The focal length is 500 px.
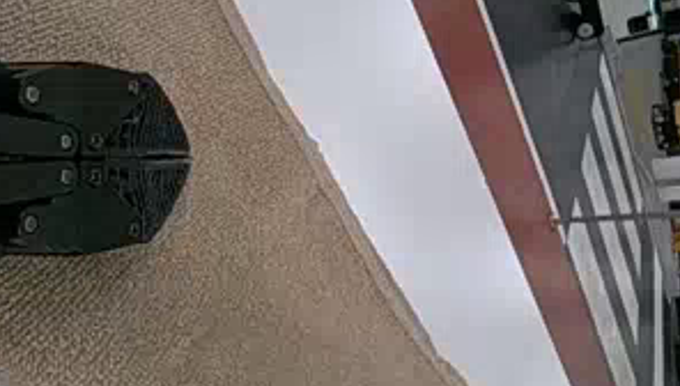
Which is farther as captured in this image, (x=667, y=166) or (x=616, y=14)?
(x=667, y=166)

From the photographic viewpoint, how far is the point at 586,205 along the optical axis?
391.3 cm

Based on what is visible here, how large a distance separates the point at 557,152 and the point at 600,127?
167.4 cm

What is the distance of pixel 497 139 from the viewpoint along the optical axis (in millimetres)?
2585

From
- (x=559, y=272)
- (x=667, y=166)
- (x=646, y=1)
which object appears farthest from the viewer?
(x=667, y=166)

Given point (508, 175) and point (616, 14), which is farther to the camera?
point (616, 14)

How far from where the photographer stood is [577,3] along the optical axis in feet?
14.997

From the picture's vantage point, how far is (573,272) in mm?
3413

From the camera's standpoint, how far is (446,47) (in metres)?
2.223

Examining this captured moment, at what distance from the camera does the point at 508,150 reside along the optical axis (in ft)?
8.808

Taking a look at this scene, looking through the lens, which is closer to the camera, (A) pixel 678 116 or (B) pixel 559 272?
(B) pixel 559 272

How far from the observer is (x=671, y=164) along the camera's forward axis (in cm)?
639.7

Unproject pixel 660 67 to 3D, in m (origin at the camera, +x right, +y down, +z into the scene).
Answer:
(5.273, -2.059, 7.898)

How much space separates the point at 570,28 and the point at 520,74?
65.44 inches

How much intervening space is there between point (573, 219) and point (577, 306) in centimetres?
59.5

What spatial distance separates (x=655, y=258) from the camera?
6.290m

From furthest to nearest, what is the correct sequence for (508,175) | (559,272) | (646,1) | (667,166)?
(667,166) > (646,1) > (559,272) > (508,175)

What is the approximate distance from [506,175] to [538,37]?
4.536ft

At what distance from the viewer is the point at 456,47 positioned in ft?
7.529

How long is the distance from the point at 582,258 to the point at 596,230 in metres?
0.566

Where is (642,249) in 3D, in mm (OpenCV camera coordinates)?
(3424, 636, 5590)

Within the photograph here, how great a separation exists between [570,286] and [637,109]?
13.967ft

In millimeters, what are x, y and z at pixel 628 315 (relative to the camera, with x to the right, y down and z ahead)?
(2653, 1128, 4580)
